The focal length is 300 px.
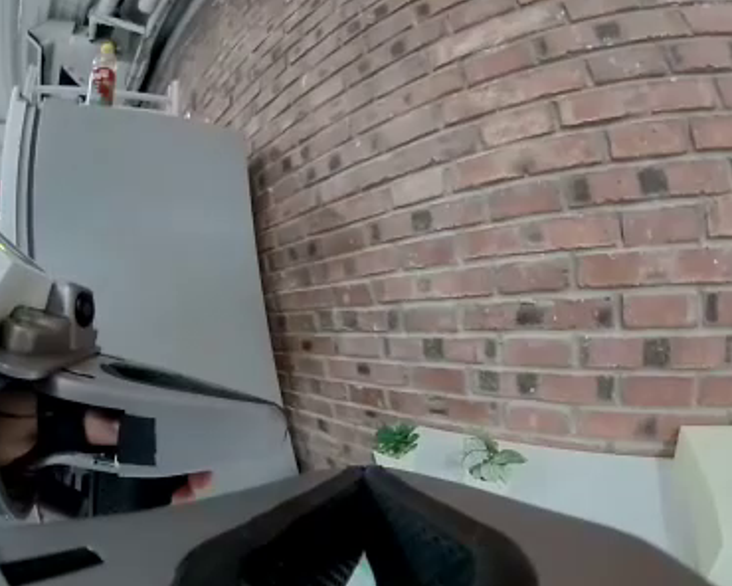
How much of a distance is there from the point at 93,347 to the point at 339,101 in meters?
0.67

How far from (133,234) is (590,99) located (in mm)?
823

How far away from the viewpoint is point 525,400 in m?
0.44

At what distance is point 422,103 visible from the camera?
499 millimetres

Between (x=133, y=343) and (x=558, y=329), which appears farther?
(x=133, y=343)

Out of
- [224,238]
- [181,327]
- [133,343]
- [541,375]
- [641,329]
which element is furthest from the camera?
[224,238]

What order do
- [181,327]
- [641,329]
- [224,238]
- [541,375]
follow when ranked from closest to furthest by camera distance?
1. [641,329]
2. [541,375]
3. [181,327]
4. [224,238]

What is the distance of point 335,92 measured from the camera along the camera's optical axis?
61.8 cm

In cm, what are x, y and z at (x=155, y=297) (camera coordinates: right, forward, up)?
(-43.4, 54.2, -0.3)

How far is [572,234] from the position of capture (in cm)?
38.0

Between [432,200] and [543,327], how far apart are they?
0.28 meters

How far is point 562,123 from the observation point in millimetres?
365

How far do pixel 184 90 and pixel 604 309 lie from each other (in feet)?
5.75

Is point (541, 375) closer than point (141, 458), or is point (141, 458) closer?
point (141, 458)

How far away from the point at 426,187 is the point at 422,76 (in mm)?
215

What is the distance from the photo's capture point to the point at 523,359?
1.445 feet

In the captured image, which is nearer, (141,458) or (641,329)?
(141,458)

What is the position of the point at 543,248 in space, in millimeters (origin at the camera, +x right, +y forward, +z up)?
(264, 409, 70)

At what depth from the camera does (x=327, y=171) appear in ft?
2.16

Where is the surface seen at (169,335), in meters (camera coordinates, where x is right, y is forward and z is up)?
(-0.413, 0.555, -0.083)

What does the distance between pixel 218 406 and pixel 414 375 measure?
50.4 cm

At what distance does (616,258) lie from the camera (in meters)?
0.34

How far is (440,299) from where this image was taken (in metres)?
0.53
